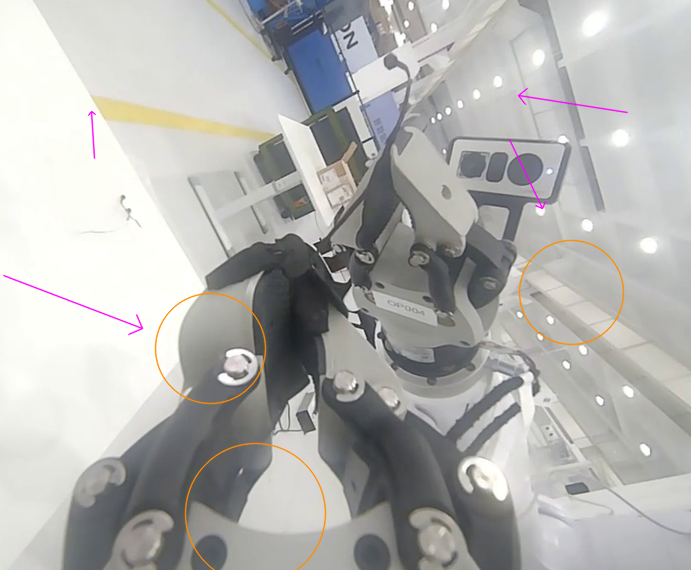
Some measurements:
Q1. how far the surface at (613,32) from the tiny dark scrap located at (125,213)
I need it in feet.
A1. roughly 19.9 feet

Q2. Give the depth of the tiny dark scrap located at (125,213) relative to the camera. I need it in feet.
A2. roughly 1.4 feet

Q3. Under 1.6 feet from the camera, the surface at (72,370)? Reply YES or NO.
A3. YES

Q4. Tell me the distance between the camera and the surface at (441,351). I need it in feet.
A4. roughly 0.7 feet

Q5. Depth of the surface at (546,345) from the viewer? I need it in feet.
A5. roughly 19.9 feet

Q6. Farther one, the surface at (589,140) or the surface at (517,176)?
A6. the surface at (589,140)

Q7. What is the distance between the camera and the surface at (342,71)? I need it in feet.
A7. roughly 17.3 feet

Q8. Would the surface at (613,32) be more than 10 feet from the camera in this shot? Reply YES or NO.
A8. YES

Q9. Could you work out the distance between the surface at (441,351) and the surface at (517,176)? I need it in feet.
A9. roughly 0.4 feet

